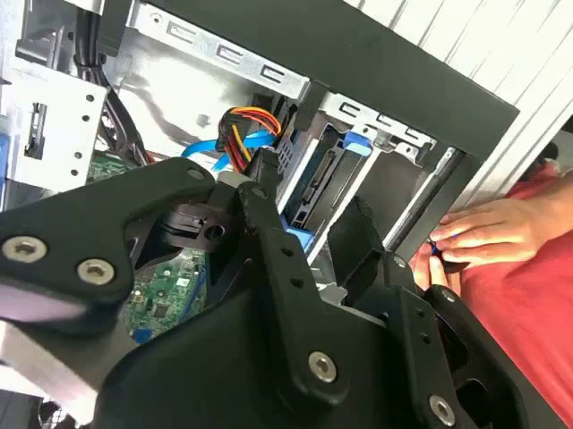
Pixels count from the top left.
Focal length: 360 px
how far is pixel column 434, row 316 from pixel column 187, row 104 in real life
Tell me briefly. roughly 305 millimeters
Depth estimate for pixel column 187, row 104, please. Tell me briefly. That's 336 millimeters.
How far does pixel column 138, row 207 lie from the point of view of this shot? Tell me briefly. The depth is 82 millimeters.
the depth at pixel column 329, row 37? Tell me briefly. 166 millimeters or so.
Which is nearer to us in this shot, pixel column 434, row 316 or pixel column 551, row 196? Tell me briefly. Pixel column 434, row 316 is closer to the camera.
